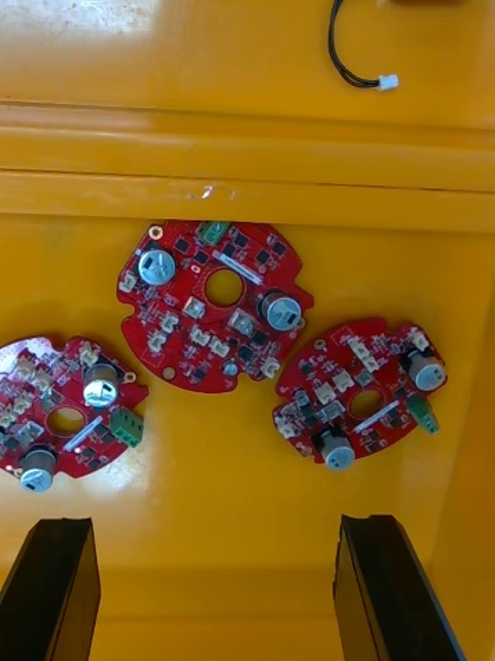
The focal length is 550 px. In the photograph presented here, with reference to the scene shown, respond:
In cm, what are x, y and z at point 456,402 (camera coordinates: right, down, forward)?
(11.6, 4.0, 31.4)

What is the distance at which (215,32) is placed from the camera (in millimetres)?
223

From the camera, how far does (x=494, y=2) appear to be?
0.752 feet

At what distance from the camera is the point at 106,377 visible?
26.2 centimetres

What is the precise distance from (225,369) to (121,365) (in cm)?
5.2

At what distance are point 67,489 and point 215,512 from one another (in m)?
0.086

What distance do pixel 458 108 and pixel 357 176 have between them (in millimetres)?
94

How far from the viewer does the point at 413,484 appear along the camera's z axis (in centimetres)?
33.6

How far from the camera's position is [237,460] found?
1.032 feet

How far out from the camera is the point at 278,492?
32.7cm

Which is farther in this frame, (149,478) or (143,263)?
(149,478)

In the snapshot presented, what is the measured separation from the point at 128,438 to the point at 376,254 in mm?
156

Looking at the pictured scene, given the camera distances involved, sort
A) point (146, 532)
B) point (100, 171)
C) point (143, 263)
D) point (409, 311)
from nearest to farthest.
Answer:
point (100, 171) < point (143, 263) < point (409, 311) < point (146, 532)

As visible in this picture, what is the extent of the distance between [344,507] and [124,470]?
0.434ft

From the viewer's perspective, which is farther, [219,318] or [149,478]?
[149,478]

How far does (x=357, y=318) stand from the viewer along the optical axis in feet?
0.936

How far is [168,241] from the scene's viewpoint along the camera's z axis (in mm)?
250

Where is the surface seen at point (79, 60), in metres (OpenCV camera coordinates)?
(-0.073, -0.117, 0.222)

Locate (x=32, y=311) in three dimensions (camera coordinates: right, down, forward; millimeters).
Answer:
(-106, -10, 265)

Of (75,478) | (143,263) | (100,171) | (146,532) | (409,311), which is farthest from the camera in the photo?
(146,532)

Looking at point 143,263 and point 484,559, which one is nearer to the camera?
point 143,263

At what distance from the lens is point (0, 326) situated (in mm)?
267

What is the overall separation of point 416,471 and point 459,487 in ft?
0.082
